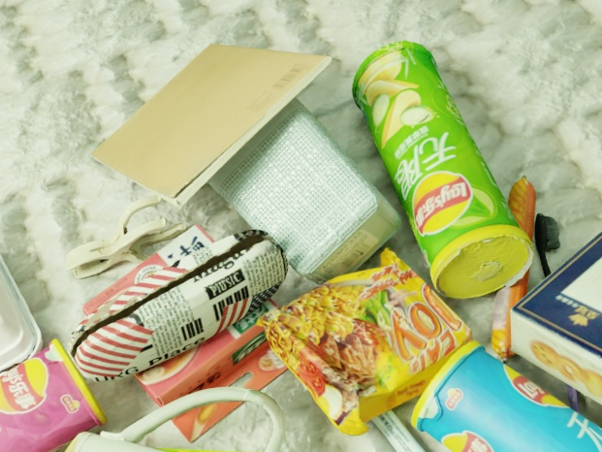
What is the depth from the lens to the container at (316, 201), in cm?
66.5
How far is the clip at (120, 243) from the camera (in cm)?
70.8
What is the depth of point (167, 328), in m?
0.64
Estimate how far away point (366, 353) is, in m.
0.60
